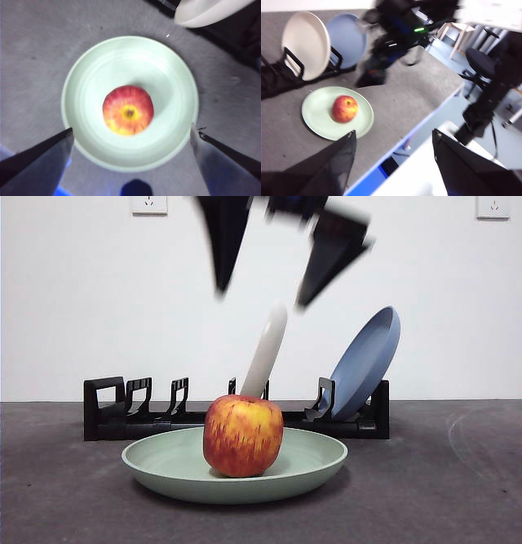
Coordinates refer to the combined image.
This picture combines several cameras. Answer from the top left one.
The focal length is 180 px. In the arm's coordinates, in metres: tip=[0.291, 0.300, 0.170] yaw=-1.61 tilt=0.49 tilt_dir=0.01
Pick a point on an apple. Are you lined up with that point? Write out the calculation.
Apple: at (128, 109)
Spot straight below the gripper: (135, 127)
Offset right in the picture ≈ -0.008 m
Offset up in the picture ≈ 0.022 m
Picture right, in the arm's axes = (cos(yaw), sin(yaw)) = (cos(-1.61), sin(-1.61)) = (-0.039, -0.999)
Picture up, in the arm's axes = (-sin(yaw), cos(yaw)) = (0.999, -0.039)
Move = offset right × picture right + offset up × picture up = -0.008 × (-0.039, -0.999) + 0.022 × (0.999, -0.039) = (0.022, 0.007) m
Goal = tip + move = (0.291, 0.300) + (0.022, 0.007) = (0.313, 0.307) m
Distance to move = √(0.022² + 0.007²) = 0.023 m
Lined up (within 0.02 m)? 0.023 ≥ 0.02, so no
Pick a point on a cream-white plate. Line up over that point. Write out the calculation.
Cream-white plate: at (208, 9)
Spot straight below the gripper: (135, 127)
Offset right in the picture ≈ 0.067 m
Offset up in the picture ≈ 0.110 m
Picture right, in the arm's axes = (cos(yaw), sin(yaw)) = (cos(-1.61), sin(-1.61)) = (-0.039, -0.999)
Picture up, in the arm's axes = (-sin(yaw), cos(yaw)) = (0.999, -0.039)
Move = offset right × picture right + offset up × picture up = 0.067 × (-0.039, -0.999) + 0.110 × (0.999, -0.039) = (0.107, -0.071) m
Goal = tip + move = (0.291, 0.300) + (0.107, -0.071) = (0.398, 0.229) m
Distance to move = √(0.107² + (-0.071)²) = 0.128 m
Lined up before the move (within 0.02 m)? 0.128 ≥ 0.02, so no
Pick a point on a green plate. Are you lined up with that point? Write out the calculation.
Green plate: at (94, 69)
Spot straight below the gripper: (135, 127)
Offset right in the picture ≈ -0.066 m
Offset up in the picture ≈ 0.087 m
Picture right, in the arm's axes = (cos(yaw), sin(yaw)) = (cos(-1.61), sin(-1.61)) = (-0.039, -0.999)
Picture up, in the arm's axes = (-sin(yaw), cos(yaw)) = (0.999, -0.039)
Move = offset right × picture right + offset up × picture up = -0.066 × (-0.039, -0.999) + 0.087 × (0.999, -0.039) = (0.089, 0.063) m
Goal = tip + move = (0.291, 0.300) + (0.089, 0.063) = (0.380, 0.363) m
Distance to move = √(0.089² + 0.063²) = 0.109 m
Lined up (within 0.02 m)? 0.109 ≥ 0.02, so no
